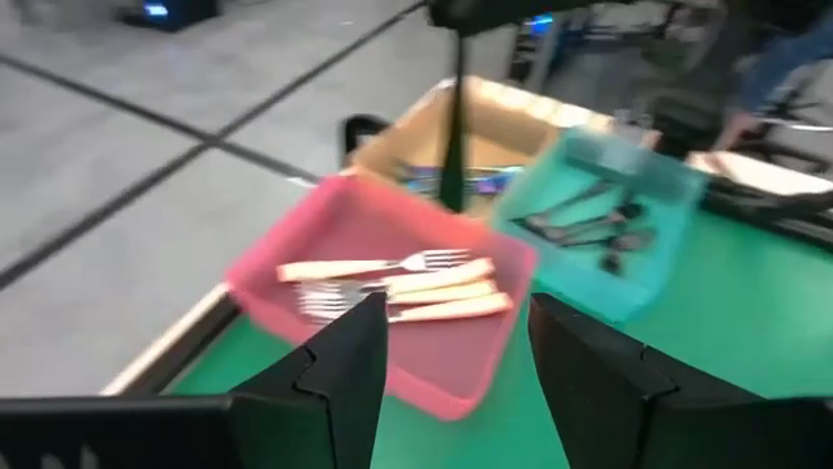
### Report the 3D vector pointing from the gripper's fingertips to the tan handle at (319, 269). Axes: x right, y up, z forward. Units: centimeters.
[-12.1, -1.4, 35.0]

